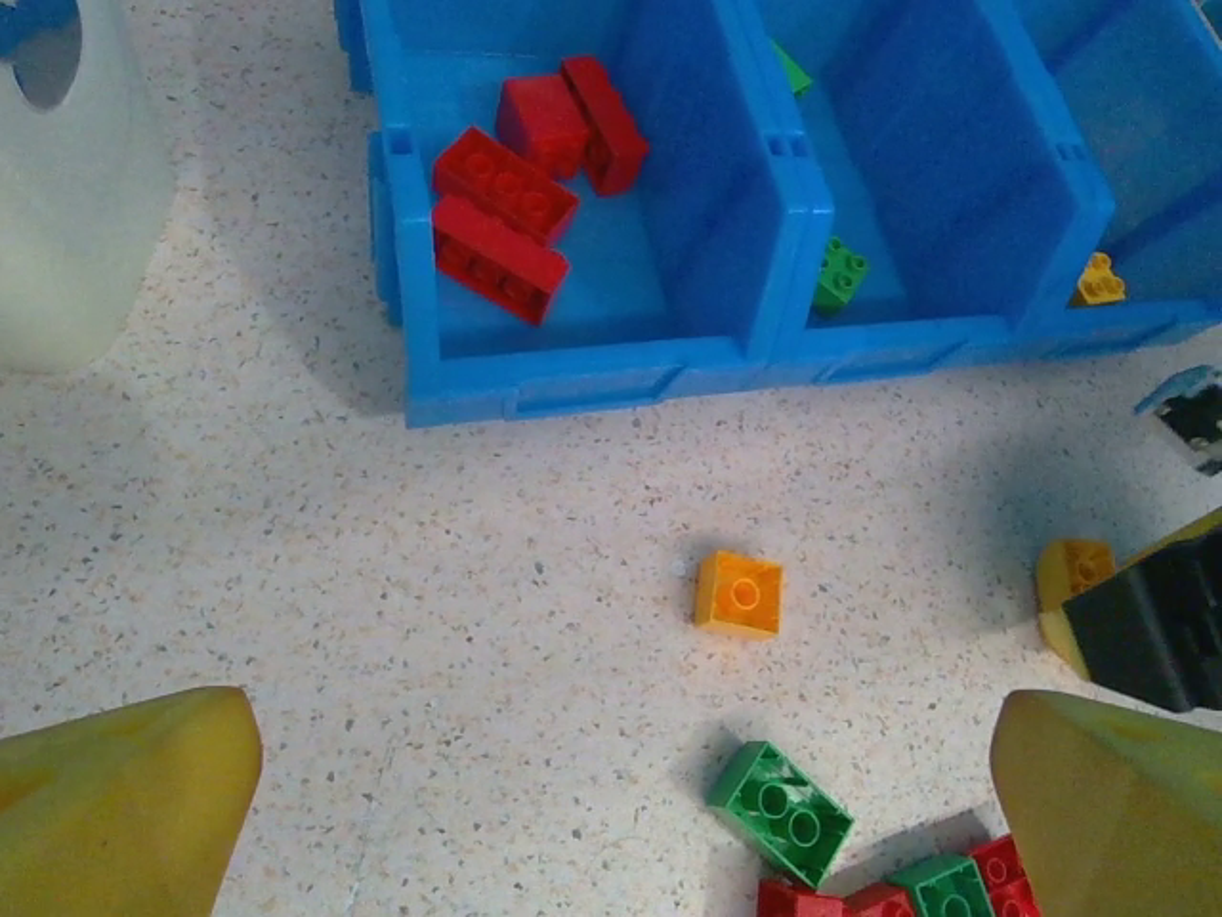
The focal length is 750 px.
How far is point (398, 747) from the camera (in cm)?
28.0
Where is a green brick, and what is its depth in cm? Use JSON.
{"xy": [760, 797], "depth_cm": 28.9}
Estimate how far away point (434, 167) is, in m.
0.344
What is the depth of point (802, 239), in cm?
28.6
